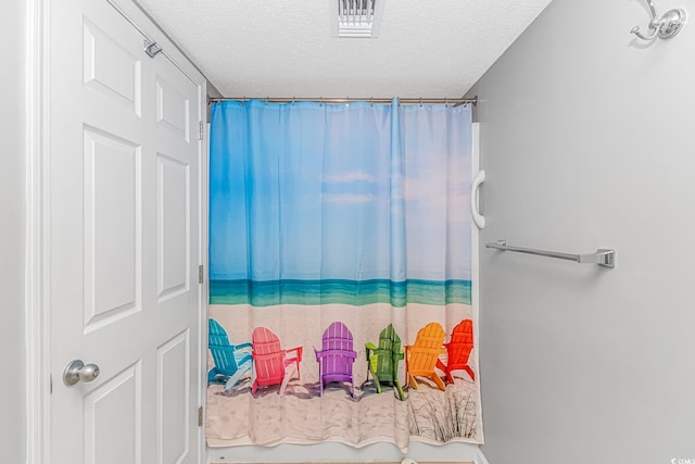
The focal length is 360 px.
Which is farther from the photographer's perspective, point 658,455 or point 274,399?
point 274,399

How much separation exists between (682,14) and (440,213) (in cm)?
135

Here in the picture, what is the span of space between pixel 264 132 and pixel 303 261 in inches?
31.2

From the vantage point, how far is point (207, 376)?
2059mm

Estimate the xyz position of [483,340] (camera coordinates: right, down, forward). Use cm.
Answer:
(76, 61, 198)

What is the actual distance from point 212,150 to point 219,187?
8.6 inches

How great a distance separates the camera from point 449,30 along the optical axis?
1496mm

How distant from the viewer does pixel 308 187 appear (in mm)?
2088

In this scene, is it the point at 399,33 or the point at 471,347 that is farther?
the point at 471,347

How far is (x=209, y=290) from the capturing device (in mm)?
2076

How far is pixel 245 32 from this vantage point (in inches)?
59.3

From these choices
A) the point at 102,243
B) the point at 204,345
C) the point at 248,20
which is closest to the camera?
the point at 102,243

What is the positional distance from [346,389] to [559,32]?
78.3 inches

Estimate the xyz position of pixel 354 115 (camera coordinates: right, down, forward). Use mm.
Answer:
(42, -684, 2092)

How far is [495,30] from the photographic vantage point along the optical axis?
150 cm

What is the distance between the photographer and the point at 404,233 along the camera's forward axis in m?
2.08

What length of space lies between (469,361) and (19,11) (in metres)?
2.33

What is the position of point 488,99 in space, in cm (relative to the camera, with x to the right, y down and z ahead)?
(75, -71, 190)

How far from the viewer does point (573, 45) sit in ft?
3.89

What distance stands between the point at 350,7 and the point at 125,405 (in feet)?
5.65

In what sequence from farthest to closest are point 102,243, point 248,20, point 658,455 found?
point 248,20 > point 102,243 > point 658,455

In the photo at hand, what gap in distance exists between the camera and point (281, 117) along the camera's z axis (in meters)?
2.08

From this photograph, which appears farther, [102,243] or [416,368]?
[416,368]
